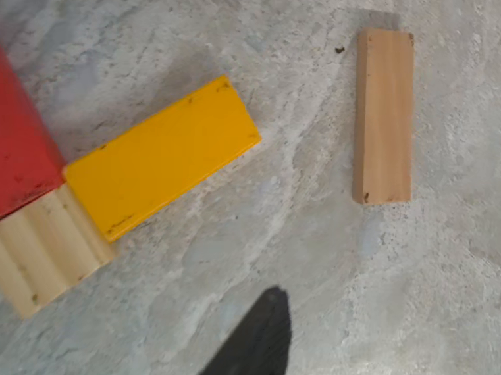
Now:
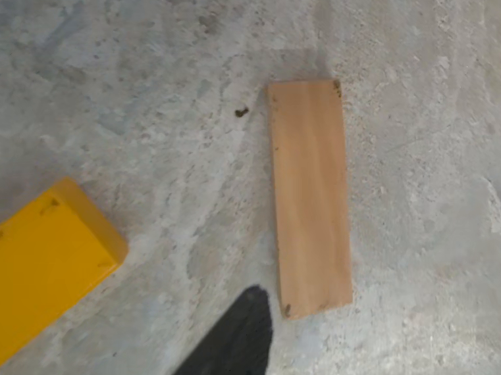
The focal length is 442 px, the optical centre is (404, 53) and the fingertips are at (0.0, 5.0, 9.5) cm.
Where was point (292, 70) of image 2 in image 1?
[375, 25]
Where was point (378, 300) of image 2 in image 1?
[421, 211]
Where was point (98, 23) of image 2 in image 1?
out of view
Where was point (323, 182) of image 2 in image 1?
[397, 108]
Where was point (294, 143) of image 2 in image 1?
[380, 75]
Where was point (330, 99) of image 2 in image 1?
[406, 47]
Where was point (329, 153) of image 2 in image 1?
[402, 88]
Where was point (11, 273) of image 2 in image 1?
[192, 131]
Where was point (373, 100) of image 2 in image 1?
[428, 58]
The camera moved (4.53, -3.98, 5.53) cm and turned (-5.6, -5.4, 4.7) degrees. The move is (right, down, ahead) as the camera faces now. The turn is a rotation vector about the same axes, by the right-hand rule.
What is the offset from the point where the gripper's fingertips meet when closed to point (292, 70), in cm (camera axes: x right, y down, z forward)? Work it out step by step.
Match in image 1: (375, 25)
Lens distortion: small
With the camera's turn undone = (375, 25) rotated by (5.6, 5.4, -4.7) degrees = (413, -18)
Parallax in x = 413 − 292 = 121 px
Pixels from centre = 413 − 404 = 9 px
Depth = (focal length × move right − pixels from centre × move ahead) ÷ parallax = (442 × 4.53 − 9 × 5.53) ÷ 121 = (2002.26 − 49.77) ÷ 121 = 1952.49 ÷ 121 = 16.1 cm
Right of the camera = (x − centre x) × depth ÷ focal length = (292 − 404) × 16.1 ÷ 442 = -4.1 cm
Down from the camera = (y − centre y) × depth ÷ focal length = (70 − 53) × 16.1 ÷ 442 = 0.6 cm
Offset = (right, down, depth) − fingertips = (-4.1, 0.6, 16.1) − (0.0, 5.0, 9.5) = (-4.1, -4.4, 6.6) cm
Between the fingers? no
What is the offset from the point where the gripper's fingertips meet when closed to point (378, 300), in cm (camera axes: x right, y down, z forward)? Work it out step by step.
Match in image 1: (421, 211)
Lens distortion: small
With the camera's turn undone = (421, 211) rotated by (5.6, 5.4, -4.7) degrees = (473, 161)
Parallax in y = 161 − 300 = -139 px
Pixels from centre = 161 − 53 = 108 px
Depth = (focal length × move down − pixels from centre × move ahead) ÷ parallax = (442 × (-3.98) − 108 × 5.53) ÷ (-139) = (-1759.16 − 597.24) ÷ (-139) = -2356.4 ÷ (-139) = 17.0 cm
Right of the camera ≈ -1.0 cm
Down from the camera ≈ 8.9 cm
Offset = (right, down, depth) − fingertips = (-1.0, 8.9, 17.0) − (0.0, 5.0, 9.5) = (-1.0, 3.9, 7.5) cm
Between the fingers? no
